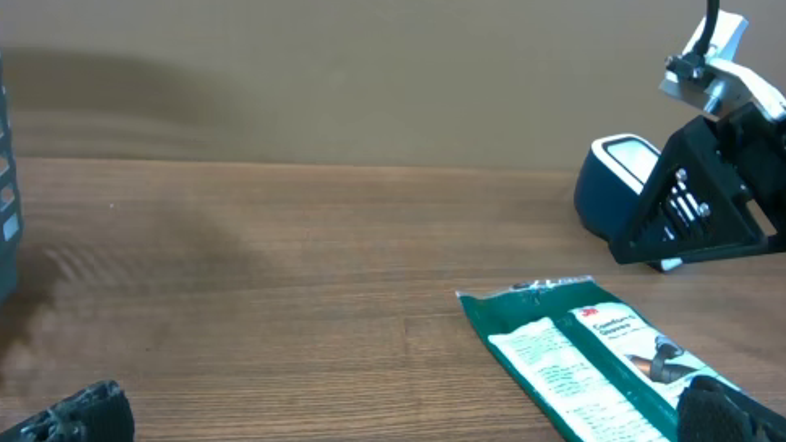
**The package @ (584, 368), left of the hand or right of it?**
Right

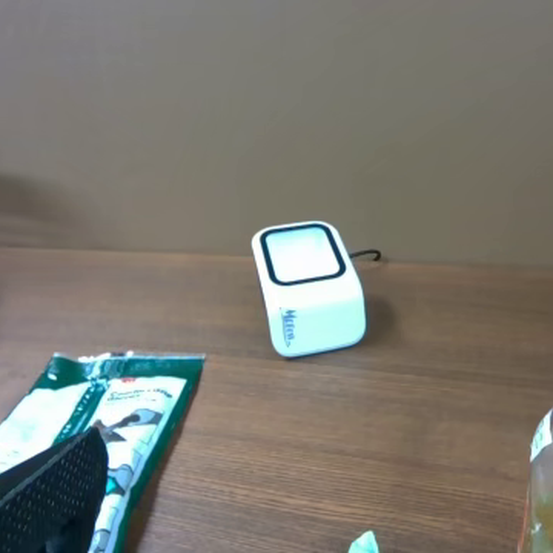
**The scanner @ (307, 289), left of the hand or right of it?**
Left

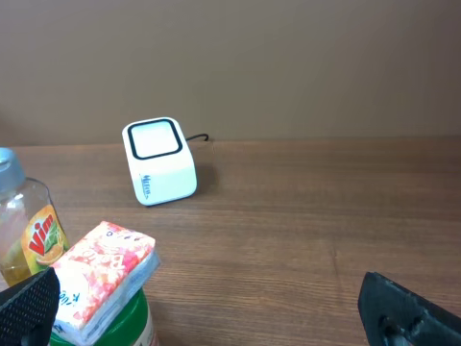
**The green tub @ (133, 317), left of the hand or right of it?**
Left

